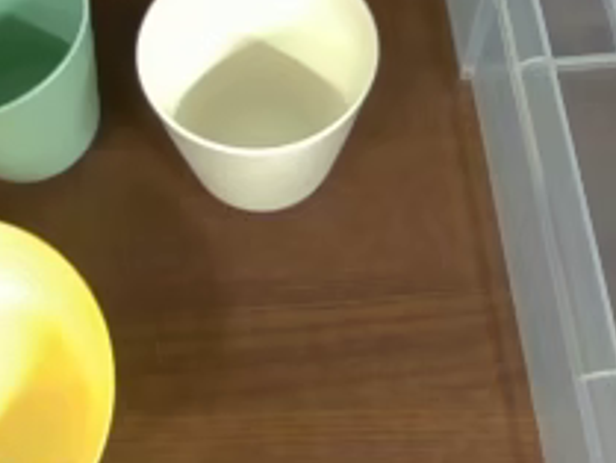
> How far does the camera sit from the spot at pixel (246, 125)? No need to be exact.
38 cm.
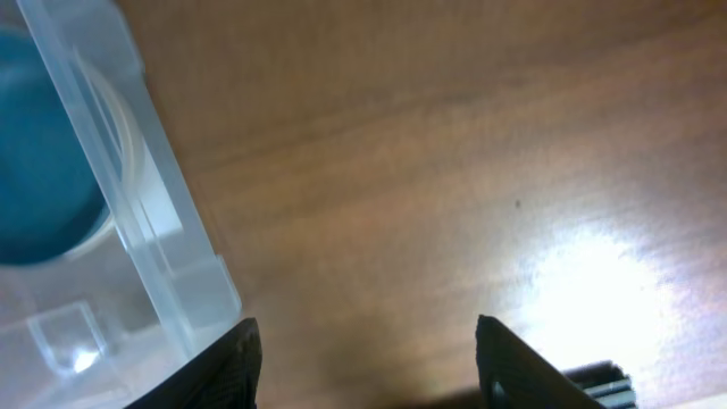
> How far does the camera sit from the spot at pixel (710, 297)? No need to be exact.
38 cm.
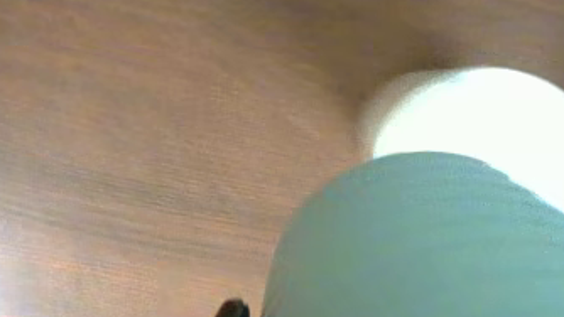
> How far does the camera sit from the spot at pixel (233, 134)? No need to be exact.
26 cm.
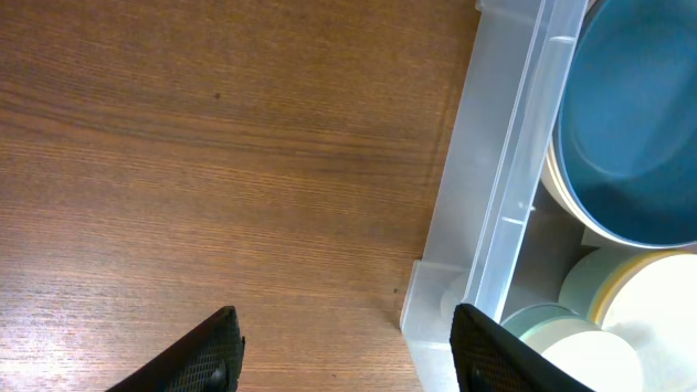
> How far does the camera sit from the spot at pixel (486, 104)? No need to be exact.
29 cm.
